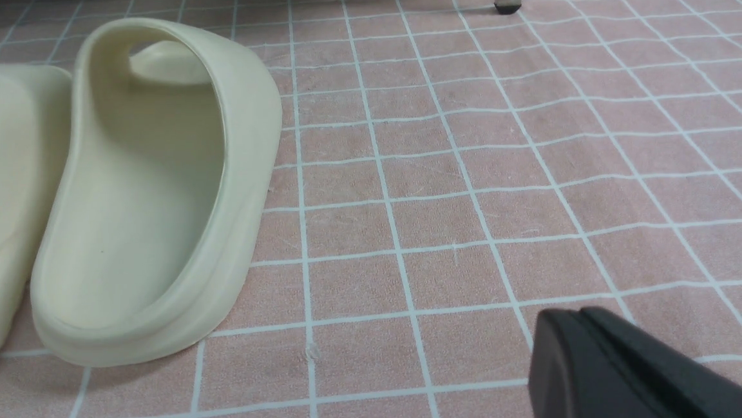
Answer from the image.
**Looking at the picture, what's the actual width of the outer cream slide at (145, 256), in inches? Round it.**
4

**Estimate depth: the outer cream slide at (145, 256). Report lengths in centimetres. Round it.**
28

